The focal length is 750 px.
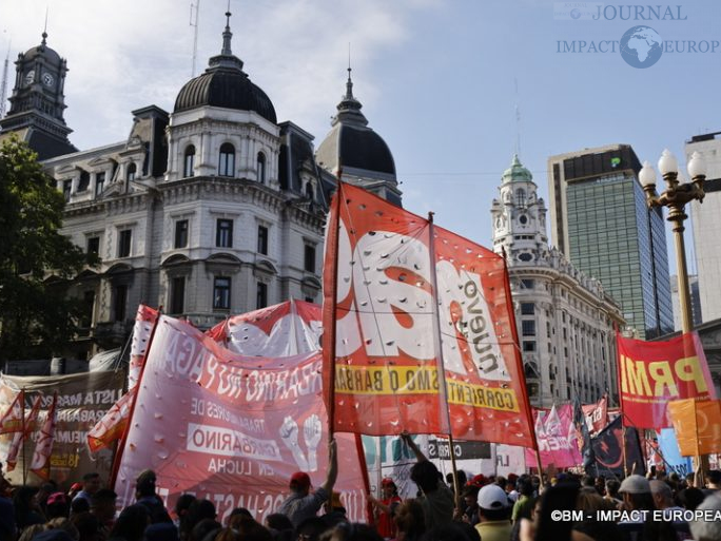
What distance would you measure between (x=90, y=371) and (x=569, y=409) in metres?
13.7

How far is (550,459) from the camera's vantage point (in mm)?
20756

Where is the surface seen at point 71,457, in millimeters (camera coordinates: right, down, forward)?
(-4923, 3175, 12667)

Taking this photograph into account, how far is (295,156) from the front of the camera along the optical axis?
46.0 m

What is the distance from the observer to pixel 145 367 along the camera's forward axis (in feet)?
29.0

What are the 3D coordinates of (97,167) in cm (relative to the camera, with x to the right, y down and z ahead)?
(-1622, -637, 4594)

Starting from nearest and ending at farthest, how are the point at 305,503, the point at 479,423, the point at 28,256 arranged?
the point at 305,503
the point at 479,423
the point at 28,256

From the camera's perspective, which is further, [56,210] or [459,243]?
[56,210]

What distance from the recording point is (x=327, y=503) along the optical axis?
6887 millimetres

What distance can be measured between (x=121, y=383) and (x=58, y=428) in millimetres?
1326

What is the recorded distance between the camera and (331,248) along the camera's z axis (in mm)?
8316

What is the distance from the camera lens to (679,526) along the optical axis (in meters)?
5.18

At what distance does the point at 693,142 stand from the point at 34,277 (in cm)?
6760

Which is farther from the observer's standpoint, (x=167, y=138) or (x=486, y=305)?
(x=167, y=138)

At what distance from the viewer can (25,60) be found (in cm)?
6425

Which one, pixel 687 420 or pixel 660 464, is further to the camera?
pixel 660 464

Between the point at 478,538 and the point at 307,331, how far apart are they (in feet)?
27.7

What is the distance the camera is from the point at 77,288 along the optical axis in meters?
44.3

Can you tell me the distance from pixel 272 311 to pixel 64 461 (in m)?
4.37

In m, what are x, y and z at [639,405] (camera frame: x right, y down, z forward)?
(4.48, 2.17, 12.10)

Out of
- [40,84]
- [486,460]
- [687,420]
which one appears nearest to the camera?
[687,420]

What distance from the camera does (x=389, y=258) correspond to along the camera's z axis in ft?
28.8

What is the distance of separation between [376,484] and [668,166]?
7.69 meters
